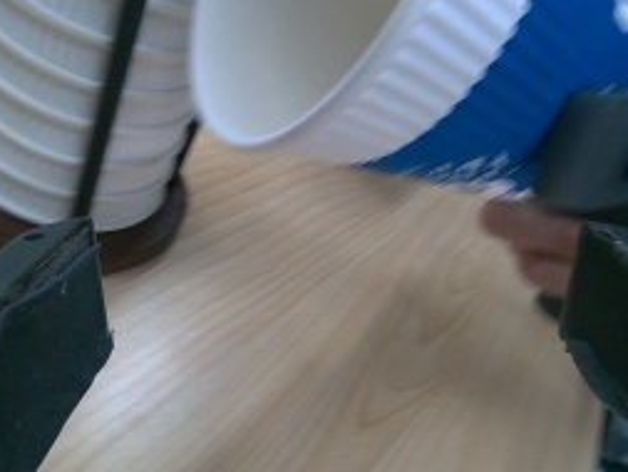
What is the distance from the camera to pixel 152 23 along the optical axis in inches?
6.19

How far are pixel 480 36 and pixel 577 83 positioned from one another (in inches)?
1.33

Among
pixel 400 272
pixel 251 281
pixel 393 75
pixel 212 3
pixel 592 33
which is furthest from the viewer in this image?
pixel 400 272

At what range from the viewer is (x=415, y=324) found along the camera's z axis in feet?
0.916

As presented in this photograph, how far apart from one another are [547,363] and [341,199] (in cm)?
15.4

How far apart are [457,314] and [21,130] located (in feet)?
0.769

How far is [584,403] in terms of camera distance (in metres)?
0.301

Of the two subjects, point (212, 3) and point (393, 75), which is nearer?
point (393, 75)

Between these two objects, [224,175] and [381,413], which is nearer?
[381,413]

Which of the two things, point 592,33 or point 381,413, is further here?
point 381,413

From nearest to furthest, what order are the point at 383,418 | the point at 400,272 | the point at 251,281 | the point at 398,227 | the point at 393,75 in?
the point at 393,75 → the point at 383,418 → the point at 251,281 → the point at 400,272 → the point at 398,227

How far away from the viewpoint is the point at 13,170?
7.18 inches

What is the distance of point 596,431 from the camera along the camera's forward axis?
0.288 metres

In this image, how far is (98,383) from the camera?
173mm

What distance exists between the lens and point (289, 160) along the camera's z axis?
13.46 inches

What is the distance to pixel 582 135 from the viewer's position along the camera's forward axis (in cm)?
10.6

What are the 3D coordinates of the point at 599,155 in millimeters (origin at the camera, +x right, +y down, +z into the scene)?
(57, -16, 108)

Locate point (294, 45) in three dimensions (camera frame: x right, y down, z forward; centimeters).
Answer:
(-0.5, -4.3, 12.2)

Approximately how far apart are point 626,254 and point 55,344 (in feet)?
0.280

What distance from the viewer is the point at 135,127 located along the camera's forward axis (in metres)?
0.181

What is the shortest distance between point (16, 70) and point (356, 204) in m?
0.214

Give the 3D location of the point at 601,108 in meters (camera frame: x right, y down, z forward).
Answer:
(0.054, -0.024, 0.104)
